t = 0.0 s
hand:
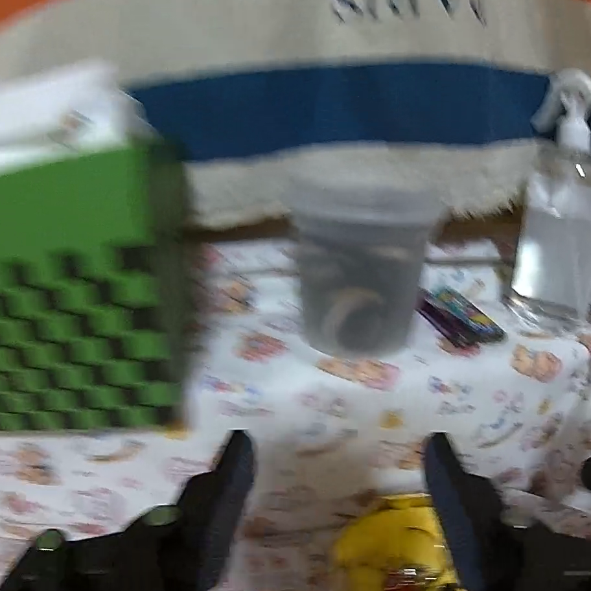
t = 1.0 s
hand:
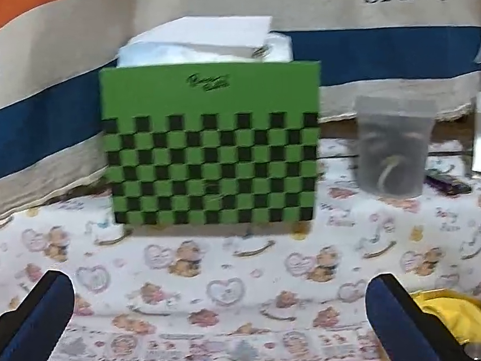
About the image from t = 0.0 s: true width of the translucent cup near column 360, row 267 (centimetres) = 7.7
